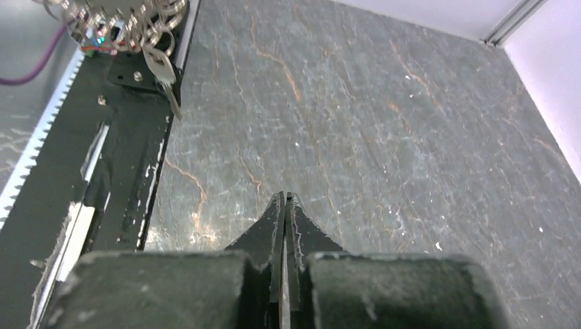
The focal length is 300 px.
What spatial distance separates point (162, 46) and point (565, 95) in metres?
0.764

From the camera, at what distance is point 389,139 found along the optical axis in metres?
0.451

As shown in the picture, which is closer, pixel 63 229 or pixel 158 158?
pixel 63 229

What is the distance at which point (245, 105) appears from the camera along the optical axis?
0.407m

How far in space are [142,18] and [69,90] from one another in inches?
4.68

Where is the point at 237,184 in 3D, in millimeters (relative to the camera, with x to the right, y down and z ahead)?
(-60, 22, 346)

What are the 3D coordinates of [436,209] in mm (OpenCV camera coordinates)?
(204, 61, 410)

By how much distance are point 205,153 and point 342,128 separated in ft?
0.659

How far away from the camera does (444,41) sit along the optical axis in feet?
2.136

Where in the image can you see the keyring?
(120, 15)

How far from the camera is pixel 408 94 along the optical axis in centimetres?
52.0

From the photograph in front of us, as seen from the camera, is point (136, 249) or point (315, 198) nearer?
point (136, 249)

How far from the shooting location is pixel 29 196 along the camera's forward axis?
0.910 feet

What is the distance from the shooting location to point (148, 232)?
294 mm

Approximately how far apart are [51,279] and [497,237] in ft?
1.728

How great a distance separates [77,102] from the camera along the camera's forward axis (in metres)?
0.335

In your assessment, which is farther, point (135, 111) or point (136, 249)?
point (135, 111)

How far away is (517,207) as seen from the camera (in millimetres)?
458
